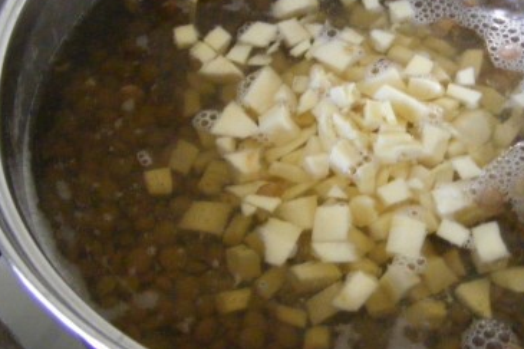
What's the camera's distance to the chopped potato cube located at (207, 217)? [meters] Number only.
0.398
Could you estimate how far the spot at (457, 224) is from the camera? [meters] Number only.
0.397
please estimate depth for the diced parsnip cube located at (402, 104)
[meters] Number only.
0.417
